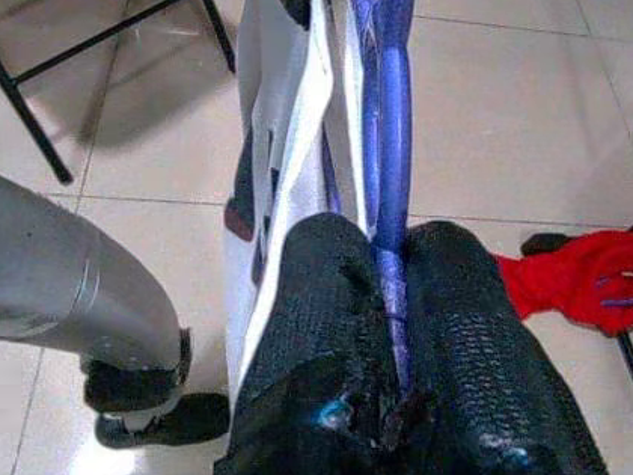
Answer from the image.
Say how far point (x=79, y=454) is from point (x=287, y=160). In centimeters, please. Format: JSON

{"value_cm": 78.2}

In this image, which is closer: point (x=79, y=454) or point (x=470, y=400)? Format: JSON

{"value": "point (x=470, y=400)"}

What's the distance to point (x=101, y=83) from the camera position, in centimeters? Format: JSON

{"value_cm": 112.5}

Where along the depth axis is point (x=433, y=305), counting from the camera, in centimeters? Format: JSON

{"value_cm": 7.4}

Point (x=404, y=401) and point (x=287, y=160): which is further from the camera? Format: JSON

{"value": "point (x=287, y=160)"}

